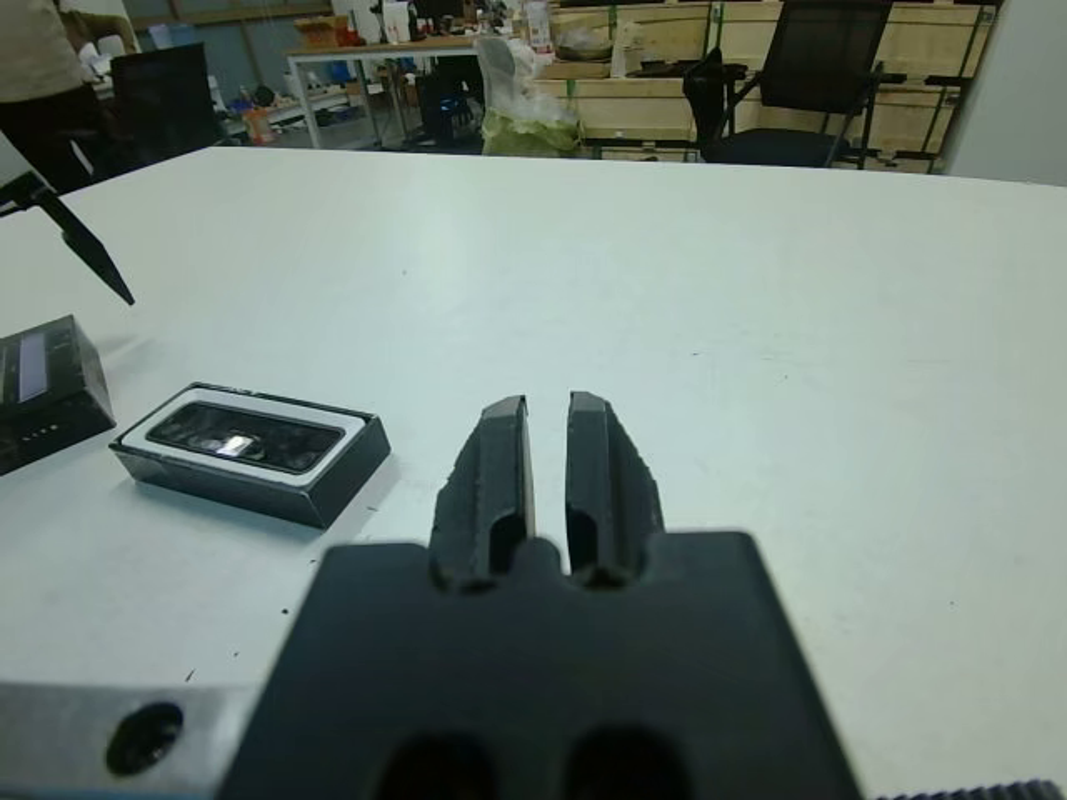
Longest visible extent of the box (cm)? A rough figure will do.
around 11 centimeters

